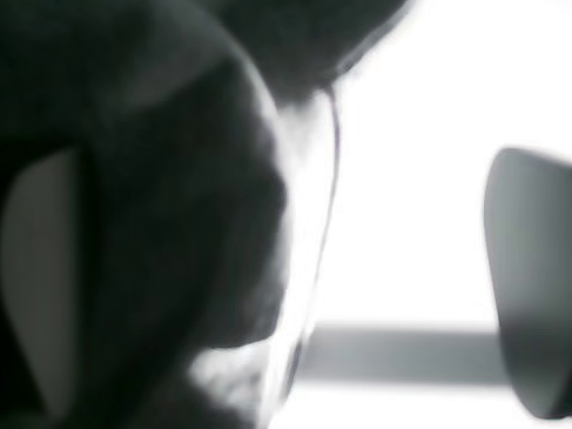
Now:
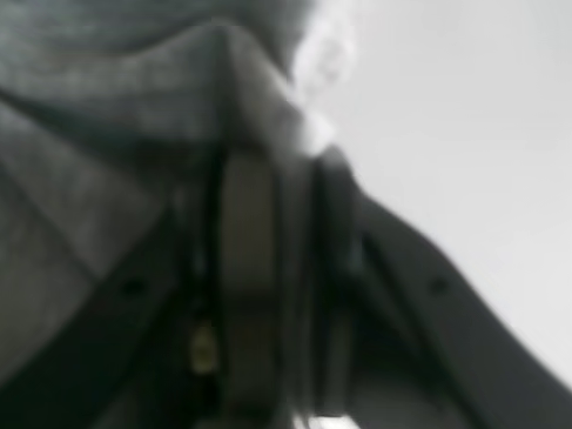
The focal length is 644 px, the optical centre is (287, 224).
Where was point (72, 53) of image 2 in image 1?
out of view
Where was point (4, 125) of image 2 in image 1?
out of view
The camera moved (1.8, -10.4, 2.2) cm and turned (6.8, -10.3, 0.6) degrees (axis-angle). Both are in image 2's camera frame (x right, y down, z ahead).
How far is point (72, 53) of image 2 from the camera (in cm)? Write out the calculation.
Match in image 1: out of view, so can't triangulate
Depth: about 11.6 cm
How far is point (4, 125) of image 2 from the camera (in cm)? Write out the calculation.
Match in image 1: out of view, so can't triangulate
Depth: about 11.5 cm
